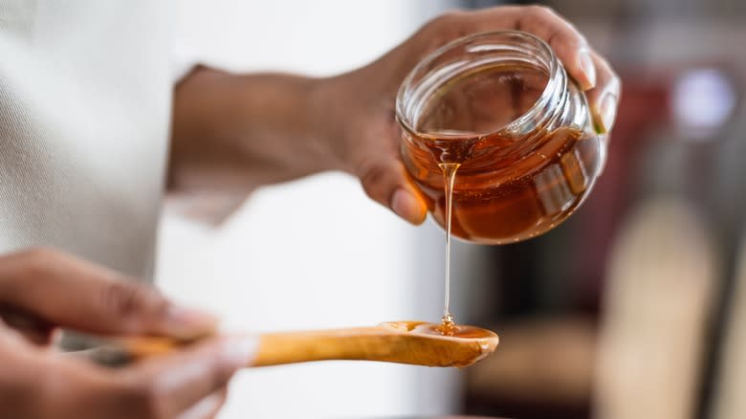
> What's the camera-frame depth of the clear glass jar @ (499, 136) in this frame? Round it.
45 cm.
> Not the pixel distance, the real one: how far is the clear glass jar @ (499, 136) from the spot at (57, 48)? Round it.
19 cm.
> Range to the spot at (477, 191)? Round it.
46 cm.
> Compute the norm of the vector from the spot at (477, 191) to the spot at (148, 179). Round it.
18 cm.
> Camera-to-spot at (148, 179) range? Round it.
57 cm.
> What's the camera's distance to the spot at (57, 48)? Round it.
50 cm.
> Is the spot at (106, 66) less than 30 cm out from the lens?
No.
